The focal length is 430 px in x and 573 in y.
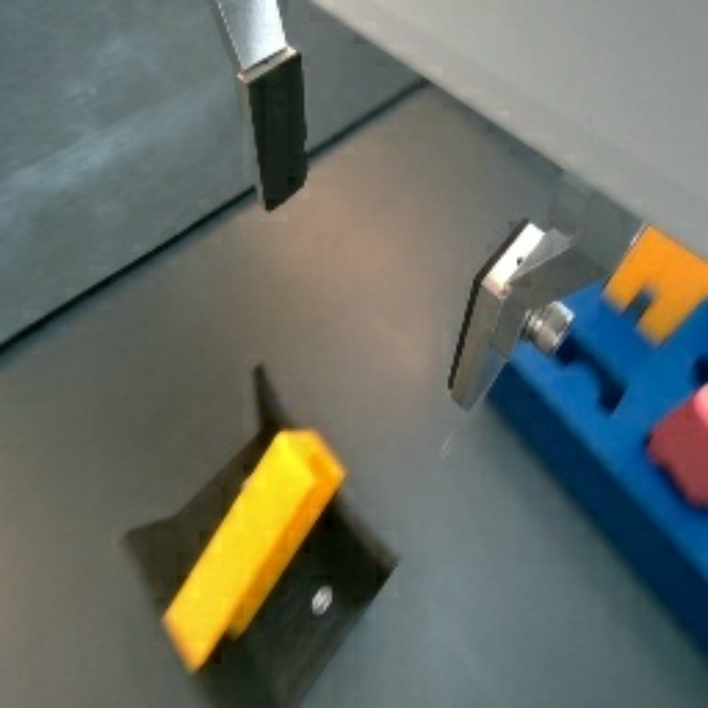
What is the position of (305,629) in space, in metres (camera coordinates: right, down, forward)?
(-0.025, 0.131, 0.272)

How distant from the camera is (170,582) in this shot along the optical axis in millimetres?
253

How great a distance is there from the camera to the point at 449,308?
400 mm

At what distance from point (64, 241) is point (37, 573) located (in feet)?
0.62

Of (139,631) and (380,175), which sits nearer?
(139,631)

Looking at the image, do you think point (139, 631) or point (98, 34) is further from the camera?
point (98, 34)

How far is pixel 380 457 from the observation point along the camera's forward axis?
33.2 centimetres

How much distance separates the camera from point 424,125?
507 millimetres

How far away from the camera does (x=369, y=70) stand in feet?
1.62

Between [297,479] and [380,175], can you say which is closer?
[297,479]

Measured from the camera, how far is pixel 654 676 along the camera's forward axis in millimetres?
290

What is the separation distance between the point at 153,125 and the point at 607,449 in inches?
16.11

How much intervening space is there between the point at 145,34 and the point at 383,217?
24.3 cm

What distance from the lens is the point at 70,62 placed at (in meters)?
0.34

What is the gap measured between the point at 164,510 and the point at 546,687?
0.27m

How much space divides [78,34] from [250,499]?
0.32 meters

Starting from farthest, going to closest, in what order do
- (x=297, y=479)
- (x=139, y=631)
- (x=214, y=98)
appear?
(x=214, y=98)
(x=139, y=631)
(x=297, y=479)

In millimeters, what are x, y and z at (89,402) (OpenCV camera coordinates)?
(-193, 27, 323)

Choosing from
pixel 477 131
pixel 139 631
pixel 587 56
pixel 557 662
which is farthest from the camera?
pixel 477 131

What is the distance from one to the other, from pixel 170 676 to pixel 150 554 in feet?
0.19

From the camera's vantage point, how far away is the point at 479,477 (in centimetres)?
33.5

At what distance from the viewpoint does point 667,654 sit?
29.7 cm

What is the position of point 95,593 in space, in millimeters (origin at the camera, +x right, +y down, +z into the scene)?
(-160, 115, 272)
